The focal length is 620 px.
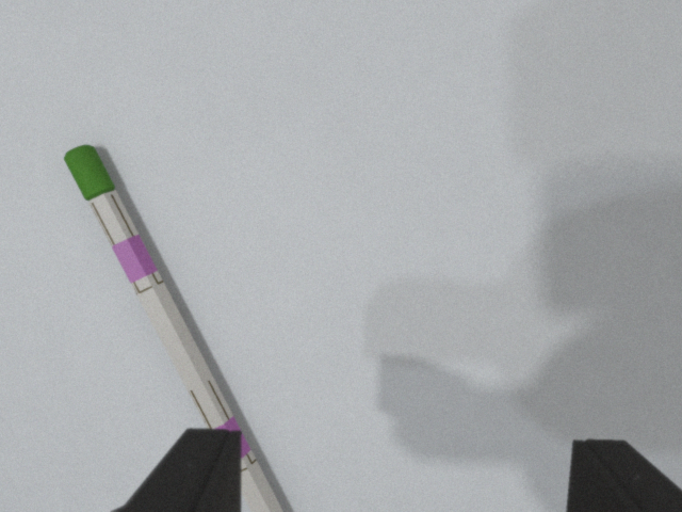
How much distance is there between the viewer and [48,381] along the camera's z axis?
0.17 meters

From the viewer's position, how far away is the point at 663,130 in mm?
161

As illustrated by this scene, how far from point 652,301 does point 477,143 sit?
6.4 centimetres

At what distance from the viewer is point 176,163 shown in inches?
6.51

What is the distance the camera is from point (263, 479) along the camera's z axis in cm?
17.1

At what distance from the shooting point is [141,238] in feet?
0.55

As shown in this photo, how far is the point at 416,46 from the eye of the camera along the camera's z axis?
0.525 ft

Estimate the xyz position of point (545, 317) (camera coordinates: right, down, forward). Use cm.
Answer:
(5.6, 1.7, 16.8)

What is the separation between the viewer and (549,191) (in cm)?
16.4

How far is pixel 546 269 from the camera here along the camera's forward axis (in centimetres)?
16.6

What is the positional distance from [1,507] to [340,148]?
0.14 m

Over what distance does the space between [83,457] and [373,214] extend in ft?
0.35

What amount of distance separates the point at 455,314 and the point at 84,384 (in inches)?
4.10

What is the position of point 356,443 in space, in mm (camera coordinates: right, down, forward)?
(4, 52, 174)
